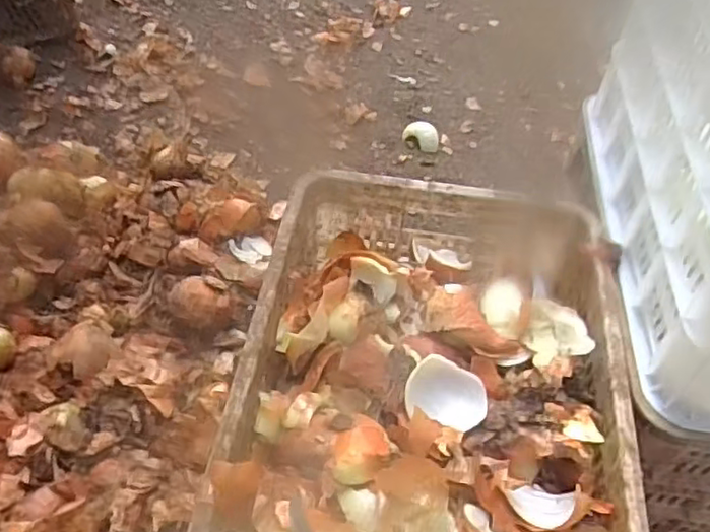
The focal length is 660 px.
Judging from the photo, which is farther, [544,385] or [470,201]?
[470,201]

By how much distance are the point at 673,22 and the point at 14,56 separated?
126.0 centimetres

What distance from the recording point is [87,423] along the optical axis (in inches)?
33.08

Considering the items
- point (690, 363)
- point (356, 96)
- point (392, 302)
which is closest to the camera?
point (690, 363)

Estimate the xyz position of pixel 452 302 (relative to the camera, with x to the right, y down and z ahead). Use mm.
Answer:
(98, 36, 661)

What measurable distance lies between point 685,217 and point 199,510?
49.3cm

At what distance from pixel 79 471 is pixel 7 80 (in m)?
0.96

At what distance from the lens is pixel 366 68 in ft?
4.88

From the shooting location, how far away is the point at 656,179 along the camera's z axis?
2.196 ft

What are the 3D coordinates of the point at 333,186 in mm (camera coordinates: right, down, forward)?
(-26, -96, 797)

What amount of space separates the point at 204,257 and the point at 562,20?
112.9 centimetres

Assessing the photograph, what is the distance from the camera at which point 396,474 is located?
1.805ft

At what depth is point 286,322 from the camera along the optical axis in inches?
27.41

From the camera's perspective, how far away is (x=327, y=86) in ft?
4.57

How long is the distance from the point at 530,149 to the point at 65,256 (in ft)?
2.86

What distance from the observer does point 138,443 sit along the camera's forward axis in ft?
2.61

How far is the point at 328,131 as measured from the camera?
131.4 centimetres

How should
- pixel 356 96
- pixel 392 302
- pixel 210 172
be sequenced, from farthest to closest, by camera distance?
pixel 356 96 > pixel 210 172 > pixel 392 302

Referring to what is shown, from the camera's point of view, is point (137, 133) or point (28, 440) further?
point (137, 133)

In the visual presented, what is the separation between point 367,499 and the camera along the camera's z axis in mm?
563

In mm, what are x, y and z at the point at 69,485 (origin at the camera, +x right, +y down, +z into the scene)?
(-320, 247, 745)

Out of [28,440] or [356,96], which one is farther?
[356,96]

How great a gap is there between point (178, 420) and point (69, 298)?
28.2 centimetres
